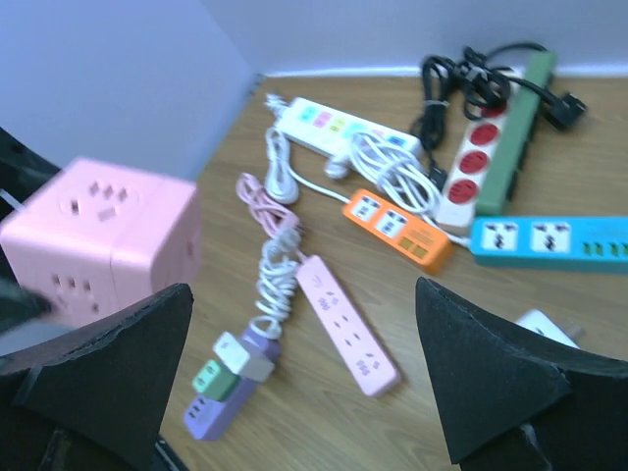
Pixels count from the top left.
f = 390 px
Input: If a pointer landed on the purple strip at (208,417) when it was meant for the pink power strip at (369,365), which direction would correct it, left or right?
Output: right
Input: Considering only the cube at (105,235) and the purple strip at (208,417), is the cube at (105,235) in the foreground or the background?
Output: the foreground
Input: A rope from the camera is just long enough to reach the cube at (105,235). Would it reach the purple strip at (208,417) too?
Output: no
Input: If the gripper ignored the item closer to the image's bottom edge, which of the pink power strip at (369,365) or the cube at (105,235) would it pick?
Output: the cube
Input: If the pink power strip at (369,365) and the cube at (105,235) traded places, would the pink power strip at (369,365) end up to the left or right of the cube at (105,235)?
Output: left
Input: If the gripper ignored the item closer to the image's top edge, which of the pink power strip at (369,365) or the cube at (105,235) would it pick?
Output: the pink power strip
